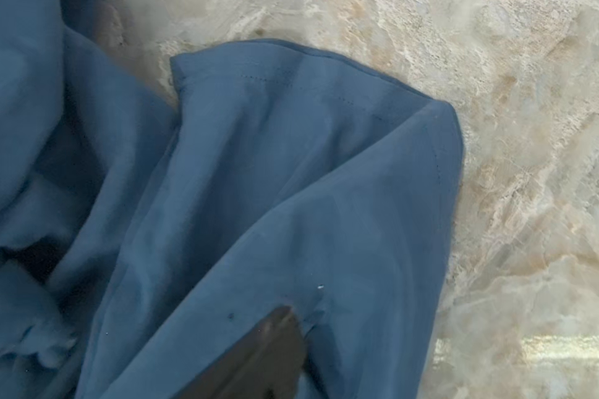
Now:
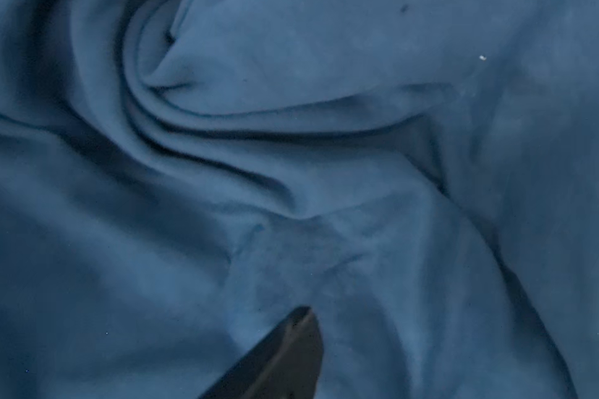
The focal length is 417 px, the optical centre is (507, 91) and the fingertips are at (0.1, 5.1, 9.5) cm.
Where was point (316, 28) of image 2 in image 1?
[173, 373]
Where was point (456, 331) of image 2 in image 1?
out of view
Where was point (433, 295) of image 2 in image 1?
out of view
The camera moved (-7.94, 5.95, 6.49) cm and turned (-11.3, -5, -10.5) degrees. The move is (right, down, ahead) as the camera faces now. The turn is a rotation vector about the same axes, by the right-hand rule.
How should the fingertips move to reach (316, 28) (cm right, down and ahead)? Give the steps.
Same point in image 1: (173, 373)
Lens distortion: small, but non-square pixels can throw off triangulation
Depth by eye ≈ 12.7 cm
Right of the camera = (x - centre x) × depth / focal length = (316 - 507) × 12.7 / 417 = -5.8 cm
Down from the camera = (y - centre y) × depth / focal length = (28 - 91) × 12.7 / 417 = -1.9 cm
From the fingertips = (right, down, depth) - fingertips = (-5.8, -1.9, 12.7) - (0.1, 5.1, 9.5) = (-5.9, -7.0, 3.2) cm
Between the fingers? no
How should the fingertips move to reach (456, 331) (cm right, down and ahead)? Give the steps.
Same point in image 1: out of view, so can't triangulate
Depth by eye ≈ 15.2 cm
Right of the camera ≈ -1.8 cm
Down from the camera ≈ 8.2 cm
From the fingertips = (right, down, depth) - fingertips = (-1.8, 8.2, 15.2) - (0.1, 5.1, 9.5) = (-1.9, 3.1, 5.7) cm
Between the fingers? no
